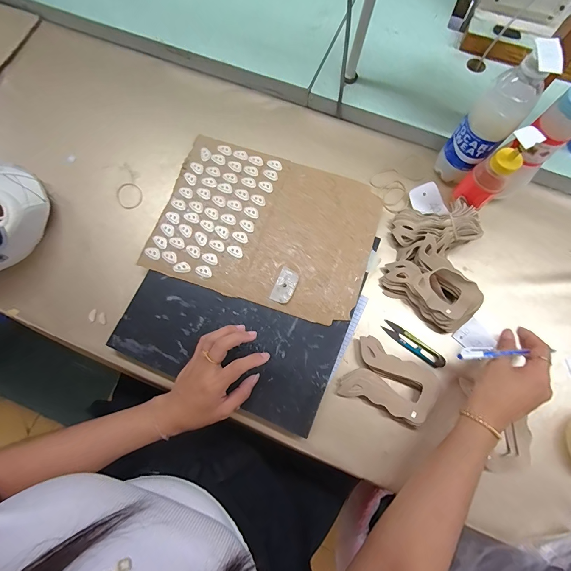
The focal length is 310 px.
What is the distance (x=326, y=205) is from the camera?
479 mm

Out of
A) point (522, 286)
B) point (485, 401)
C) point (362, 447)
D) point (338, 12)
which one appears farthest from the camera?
point (338, 12)

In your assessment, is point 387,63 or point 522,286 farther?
point 387,63

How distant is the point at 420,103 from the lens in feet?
1.82

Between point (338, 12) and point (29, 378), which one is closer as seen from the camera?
point (338, 12)

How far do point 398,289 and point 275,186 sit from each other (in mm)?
248

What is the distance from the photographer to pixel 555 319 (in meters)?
0.45

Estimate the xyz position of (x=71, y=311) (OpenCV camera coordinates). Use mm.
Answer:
(-321, 39, 461)

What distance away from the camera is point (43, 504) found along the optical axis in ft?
0.79

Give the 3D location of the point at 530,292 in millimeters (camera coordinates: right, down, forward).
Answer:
(368, 11, 462)

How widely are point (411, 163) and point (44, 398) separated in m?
1.38

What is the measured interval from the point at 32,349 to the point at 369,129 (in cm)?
128.6

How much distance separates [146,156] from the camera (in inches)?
20.83

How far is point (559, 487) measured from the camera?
401mm

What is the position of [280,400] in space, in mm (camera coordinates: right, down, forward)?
(-7, 153, 409)

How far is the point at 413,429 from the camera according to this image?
0.42 meters

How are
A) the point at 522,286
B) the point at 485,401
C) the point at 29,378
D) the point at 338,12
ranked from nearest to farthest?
the point at 485,401 < the point at 522,286 < the point at 338,12 < the point at 29,378

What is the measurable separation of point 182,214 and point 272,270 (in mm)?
166

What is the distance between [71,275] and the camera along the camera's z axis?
476 millimetres

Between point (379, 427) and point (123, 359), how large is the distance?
1.224ft

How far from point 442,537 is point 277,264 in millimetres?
363

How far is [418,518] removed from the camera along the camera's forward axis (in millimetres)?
323
